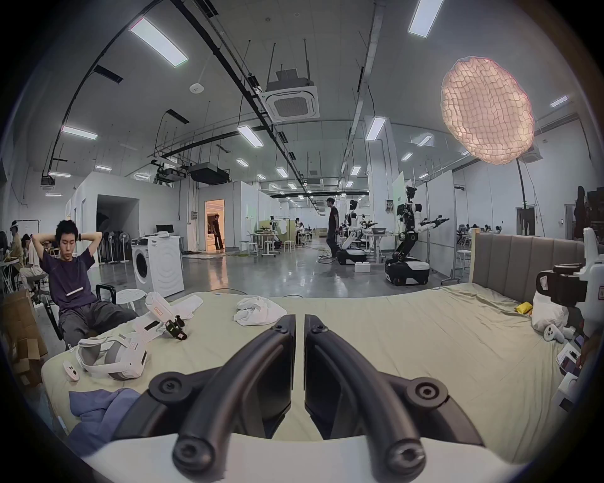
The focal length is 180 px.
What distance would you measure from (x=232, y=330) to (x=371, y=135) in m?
5.159

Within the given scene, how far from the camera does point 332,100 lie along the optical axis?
170.50 inches

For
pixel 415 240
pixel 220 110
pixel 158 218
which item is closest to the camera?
pixel 415 240

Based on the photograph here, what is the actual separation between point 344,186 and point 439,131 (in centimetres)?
480.4

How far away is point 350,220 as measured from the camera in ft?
13.147

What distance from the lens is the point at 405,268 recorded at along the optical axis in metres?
2.308

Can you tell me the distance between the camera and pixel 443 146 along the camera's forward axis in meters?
5.256

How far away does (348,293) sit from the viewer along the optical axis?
7.630ft

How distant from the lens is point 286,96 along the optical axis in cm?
241.3

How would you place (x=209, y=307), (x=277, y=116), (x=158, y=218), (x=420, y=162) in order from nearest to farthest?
(x=209, y=307) → (x=277, y=116) → (x=158, y=218) → (x=420, y=162)

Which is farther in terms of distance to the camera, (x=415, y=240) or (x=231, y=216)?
(x=231, y=216)

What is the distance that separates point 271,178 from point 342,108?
4303mm

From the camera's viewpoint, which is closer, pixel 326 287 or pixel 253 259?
pixel 326 287

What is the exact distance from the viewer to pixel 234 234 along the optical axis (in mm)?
6773

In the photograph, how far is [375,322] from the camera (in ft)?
2.148

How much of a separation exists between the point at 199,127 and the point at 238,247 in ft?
16.001

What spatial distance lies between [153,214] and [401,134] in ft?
32.618

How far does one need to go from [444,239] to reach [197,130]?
25.267ft

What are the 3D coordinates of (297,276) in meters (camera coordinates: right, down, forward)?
(-0.101, 0.667, 3.357)

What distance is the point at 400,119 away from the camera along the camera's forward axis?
477.8 centimetres

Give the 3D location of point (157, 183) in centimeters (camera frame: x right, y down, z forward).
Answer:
(-587.1, -237.9, 541.9)

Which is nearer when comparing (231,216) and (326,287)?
(326,287)

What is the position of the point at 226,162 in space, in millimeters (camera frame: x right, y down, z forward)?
(-3211, -3379, 6613)
